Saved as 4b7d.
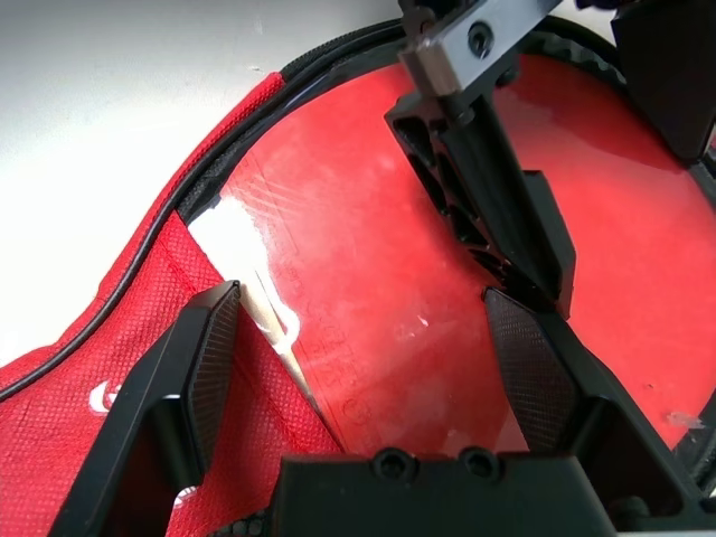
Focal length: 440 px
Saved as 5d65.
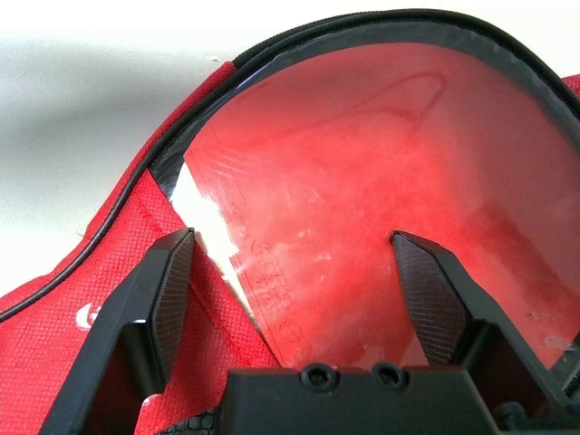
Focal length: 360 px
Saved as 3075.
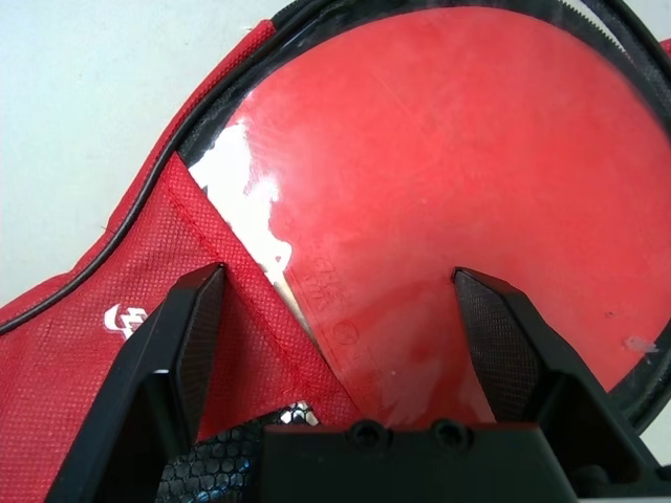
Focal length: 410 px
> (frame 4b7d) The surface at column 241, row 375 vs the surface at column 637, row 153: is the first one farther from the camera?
No
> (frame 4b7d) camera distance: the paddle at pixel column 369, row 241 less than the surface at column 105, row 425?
No
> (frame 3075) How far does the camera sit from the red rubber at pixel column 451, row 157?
148 mm
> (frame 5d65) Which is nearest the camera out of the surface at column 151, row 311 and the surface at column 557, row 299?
The surface at column 151, row 311
